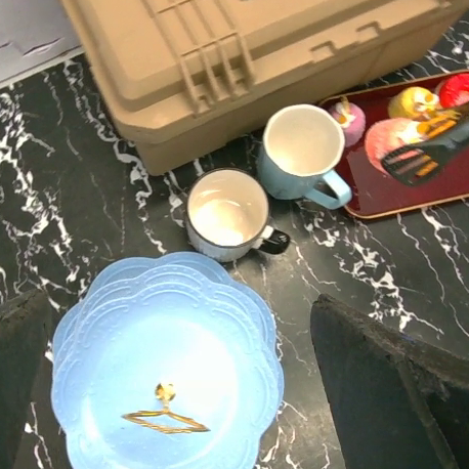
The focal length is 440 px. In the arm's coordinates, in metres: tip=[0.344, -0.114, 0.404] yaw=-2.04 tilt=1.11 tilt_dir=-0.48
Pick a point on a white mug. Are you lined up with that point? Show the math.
White mug: at (227, 225)
Where the gripper would land, going straight down: (178, 327)
Offset right in the picture ≈ 0.051 m
Offset up in the picture ≈ 0.110 m
Picture right, in the arm's axes = (cos(yaw), sin(yaw)) = (cos(-2.04), sin(-2.04)) = (-0.452, -0.892)
Picture up, in the arm's axes = (-sin(yaw), cos(yaw)) = (0.892, -0.452)
Move = offset right × picture right + offset up × picture up = 0.051 × (-0.452, -0.892) + 0.110 × (0.892, -0.452) = (0.075, -0.095) m
Goal = tip + move = (0.344, -0.114) + (0.075, -0.095) = (0.419, -0.209) m
Length of the move = √(0.075² + (-0.095)²) = 0.121 m
Lined up (within 0.02 m)? 0.121 ≥ 0.02, so no
